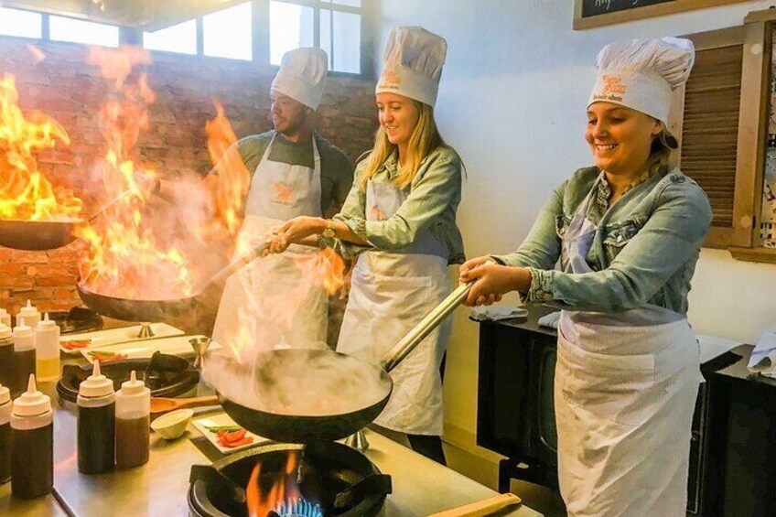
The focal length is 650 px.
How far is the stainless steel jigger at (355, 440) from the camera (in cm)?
145.6
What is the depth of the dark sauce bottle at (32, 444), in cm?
120.2
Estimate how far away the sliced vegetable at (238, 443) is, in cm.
142.1
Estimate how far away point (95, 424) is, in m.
1.31
